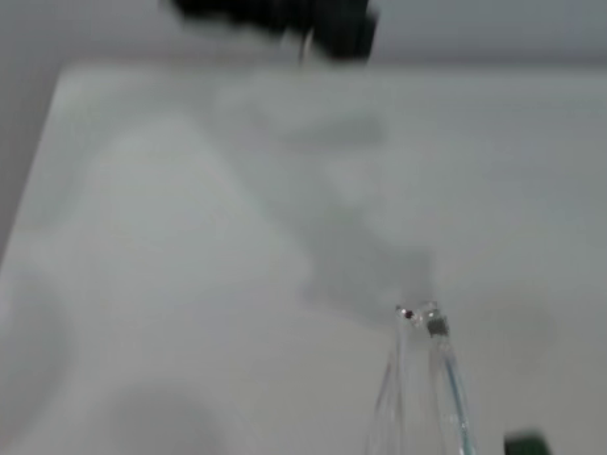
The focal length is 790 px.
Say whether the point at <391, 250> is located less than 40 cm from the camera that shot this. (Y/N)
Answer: N
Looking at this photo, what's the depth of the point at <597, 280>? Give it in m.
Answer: 0.565 m
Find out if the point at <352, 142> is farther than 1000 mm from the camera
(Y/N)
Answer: N
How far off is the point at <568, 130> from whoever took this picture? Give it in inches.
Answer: 28.7 in
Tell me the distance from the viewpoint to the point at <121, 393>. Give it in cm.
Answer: 45.3 cm
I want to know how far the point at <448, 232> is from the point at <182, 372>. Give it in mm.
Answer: 236 mm
